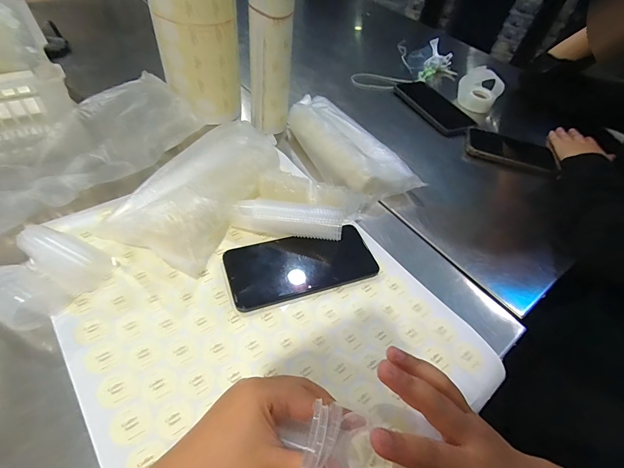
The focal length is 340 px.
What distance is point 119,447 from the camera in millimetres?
247

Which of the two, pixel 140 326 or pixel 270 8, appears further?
pixel 270 8

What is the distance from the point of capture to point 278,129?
1.708ft

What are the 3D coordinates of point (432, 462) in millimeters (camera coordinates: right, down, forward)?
(70, 132, 194)

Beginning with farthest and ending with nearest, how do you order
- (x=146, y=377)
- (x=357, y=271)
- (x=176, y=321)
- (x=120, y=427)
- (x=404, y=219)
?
(x=404, y=219)
(x=357, y=271)
(x=176, y=321)
(x=146, y=377)
(x=120, y=427)

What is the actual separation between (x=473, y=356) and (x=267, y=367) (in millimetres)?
198

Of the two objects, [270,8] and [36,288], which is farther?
[270,8]

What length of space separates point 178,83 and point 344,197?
0.303m

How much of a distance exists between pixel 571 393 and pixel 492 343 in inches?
8.51

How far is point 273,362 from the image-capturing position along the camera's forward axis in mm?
300

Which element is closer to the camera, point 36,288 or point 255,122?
point 36,288

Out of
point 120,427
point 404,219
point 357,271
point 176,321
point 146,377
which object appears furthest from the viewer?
point 404,219

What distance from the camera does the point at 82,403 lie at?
26.3 centimetres

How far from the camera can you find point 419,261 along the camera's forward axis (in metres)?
0.397

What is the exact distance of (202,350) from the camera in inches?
11.82

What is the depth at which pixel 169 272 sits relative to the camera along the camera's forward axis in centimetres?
35.1

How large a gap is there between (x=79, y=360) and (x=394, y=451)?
0.261 meters

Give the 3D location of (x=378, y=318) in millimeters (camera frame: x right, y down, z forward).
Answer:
(68, 87, 344)

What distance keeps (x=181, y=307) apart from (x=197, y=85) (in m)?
0.330

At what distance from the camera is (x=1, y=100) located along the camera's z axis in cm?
35.1

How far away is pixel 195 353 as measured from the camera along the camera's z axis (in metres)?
0.297

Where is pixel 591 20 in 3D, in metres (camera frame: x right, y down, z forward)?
(0.972, -0.744, 1.166)

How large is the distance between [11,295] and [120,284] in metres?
0.081
